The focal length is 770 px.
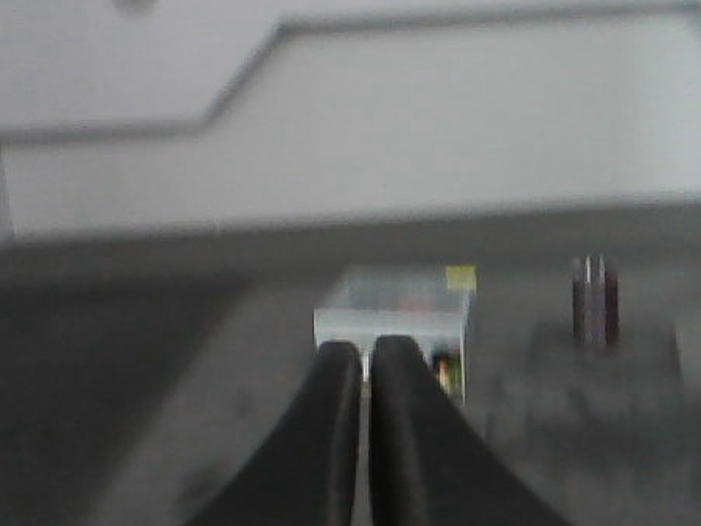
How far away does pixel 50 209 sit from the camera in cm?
98.0

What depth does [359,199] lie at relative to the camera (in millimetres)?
988

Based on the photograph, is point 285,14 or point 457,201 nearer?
point 285,14

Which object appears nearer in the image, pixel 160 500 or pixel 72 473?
pixel 160 500

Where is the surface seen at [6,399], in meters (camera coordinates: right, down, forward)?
(-0.221, 0.087, 0.515)

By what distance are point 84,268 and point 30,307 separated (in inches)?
5.15

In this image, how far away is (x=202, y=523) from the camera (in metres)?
0.074

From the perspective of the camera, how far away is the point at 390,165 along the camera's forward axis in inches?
38.47

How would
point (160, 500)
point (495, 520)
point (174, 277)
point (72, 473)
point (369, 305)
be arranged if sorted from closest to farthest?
point (495, 520), point (160, 500), point (72, 473), point (369, 305), point (174, 277)

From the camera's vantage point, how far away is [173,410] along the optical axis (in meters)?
0.481

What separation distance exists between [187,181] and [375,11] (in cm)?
31.7

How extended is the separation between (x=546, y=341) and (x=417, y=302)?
0.100 metres

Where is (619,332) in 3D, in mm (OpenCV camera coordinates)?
(194, 50, 559)

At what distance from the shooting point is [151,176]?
0.972 m

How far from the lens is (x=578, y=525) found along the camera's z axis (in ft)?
1.127

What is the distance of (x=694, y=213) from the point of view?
0.912 metres

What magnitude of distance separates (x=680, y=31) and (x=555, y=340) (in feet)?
1.913

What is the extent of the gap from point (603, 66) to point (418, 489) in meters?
0.963

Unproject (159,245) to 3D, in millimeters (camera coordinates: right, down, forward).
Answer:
(-227, -22, 926)

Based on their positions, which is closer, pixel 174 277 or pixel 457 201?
pixel 174 277

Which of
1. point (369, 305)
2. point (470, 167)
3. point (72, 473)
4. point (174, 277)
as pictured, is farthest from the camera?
point (470, 167)

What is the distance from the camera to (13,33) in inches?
35.13

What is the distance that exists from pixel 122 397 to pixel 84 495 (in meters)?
0.115
